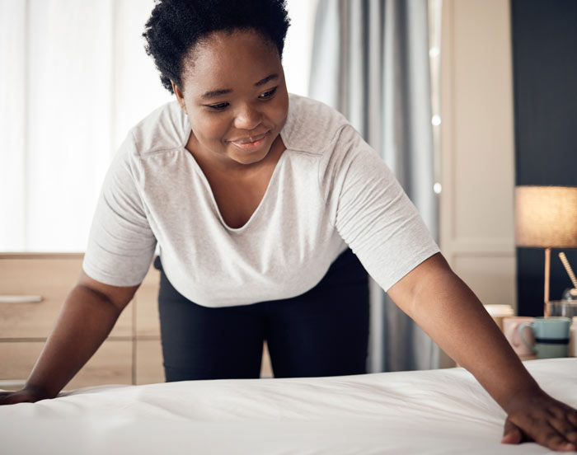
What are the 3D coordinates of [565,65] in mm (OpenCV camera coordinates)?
(1192, -696, 2418)

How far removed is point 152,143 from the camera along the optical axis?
3.44ft

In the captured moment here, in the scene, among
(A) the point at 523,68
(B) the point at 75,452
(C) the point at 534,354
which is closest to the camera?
(B) the point at 75,452

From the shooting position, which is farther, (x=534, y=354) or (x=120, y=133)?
(x=120, y=133)

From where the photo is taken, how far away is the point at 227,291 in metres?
1.11

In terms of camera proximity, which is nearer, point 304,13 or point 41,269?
point 41,269

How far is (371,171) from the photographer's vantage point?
3.16 feet

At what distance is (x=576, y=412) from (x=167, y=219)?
2.36ft

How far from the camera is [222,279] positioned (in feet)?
3.58

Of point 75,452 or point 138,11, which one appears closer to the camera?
point 75,452

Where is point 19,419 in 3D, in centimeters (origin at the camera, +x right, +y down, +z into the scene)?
(-34, 24, 71)

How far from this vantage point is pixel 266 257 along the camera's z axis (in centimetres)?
106

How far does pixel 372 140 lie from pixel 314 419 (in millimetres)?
2227

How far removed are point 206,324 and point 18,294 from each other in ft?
4.21

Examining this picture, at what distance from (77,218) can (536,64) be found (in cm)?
232

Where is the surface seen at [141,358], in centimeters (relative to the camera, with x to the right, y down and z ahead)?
(-57, 51, 219)

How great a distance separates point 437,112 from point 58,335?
241cm

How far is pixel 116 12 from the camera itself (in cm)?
286

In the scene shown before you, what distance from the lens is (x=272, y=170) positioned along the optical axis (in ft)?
3.48

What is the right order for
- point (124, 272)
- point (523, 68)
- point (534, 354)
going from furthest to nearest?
point (523, 68), point (534, 354), point (124, 272)

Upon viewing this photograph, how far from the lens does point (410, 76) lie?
286 cm

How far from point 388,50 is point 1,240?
2.12 m

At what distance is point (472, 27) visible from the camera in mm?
2898
